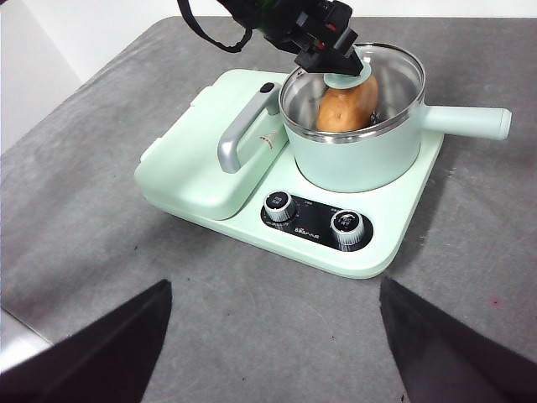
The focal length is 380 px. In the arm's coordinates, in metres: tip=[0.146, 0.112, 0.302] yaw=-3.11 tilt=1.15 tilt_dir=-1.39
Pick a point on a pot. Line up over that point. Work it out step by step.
Pot: pixel (362, 159)
Spot straight below the gripper: below the picture
Offset right in the picture ~ 0.041 m
Offset up in the picture ~ 0.235 m
Picture right, in the arm's axes = (cos(yaw), sin(yaw)) = (cos(-3.11), sin(-3.11)) = (-1.000, -0.032)
Picture up, in the arm's axes = (-sin(yaw), cos(yaw)) = (0.032, -1.000)
Move = offset right * picture right + offset up * picture up = 0.041 * (-1.000, -0.032) + 0.235 * (0.032, -1.000) = (-0.033, -0.236) m
New position = tip + move = (0.146, 0.112) + (-0.033, -0.236) = (0.113, -0.124) m
Distance to move = sqrt((-0.033)**2 + (-0.236)**2) = 0.238 m
Already lined up (within 0.02 m)? 0.238 >= 0.02, so no
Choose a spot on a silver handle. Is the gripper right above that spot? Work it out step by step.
Silver handle: pixel (265, 98)
Spot straight below the gripper: below the picture
Offset right in the picture ~ -0.057 m
Offset up in the picture ~ 0.351 m
Picture right, in the arm's axes = (cos(yaw), sin(yaw)) = (cos(-3.11), sin(-3.11)) = (-1.000, -0.032)
Picture up, in the arm's axes = (-sin(yaw), cos(yaw)) = (0.032, -1.000)
Move = offset right * picture right + offset up * picture up = -0.057 * (-1.000, -0.032) + 0.351 * (0.032, -1.000) = (0.068, -0.349) m
New position = tip + move = (0.146, 0.112) + (0.068, -0.349) = (0.214, -0.237) m
Distance to move = sqrt(0.068**2 + (-0.349)**2) = 0.356 m
Lined up (within 0.02 m)? 0.356 >= 0.02, so no
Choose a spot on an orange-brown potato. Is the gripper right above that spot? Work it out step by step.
Orange-brown potato: pixel (346, 109)
Spot straight below the gripper: below the picture
Offset right in the picture ~ 0.035 m
Offset up in the picture ~ 0.289 m
Picture right, in the arm's axes = (cos(yaw), sin(yaw)) = (cos(-3.11), sin(-3.11)) = (-1.000, -0.032)
Picture up, in the arm's axes = (-sin(yaw), cos(yaw)) = (0.032, -1.000)
Move = offset right * picture right + offset up * picture up = 0.035 * (-1.000, -0.032) + 0.289 * (0.032, -1.000) = (-0.026, -0.290) m
New position = tip + move = (0.146, 0.112) + (-0.026, -0.290) = (0.120, -0.178) m
Distance to move = sqrt((-0.026)**2 + (-0.290)**2) = 0.291 m
Lined up (within 0.02 m)? 0.291 >= 0.02, so no
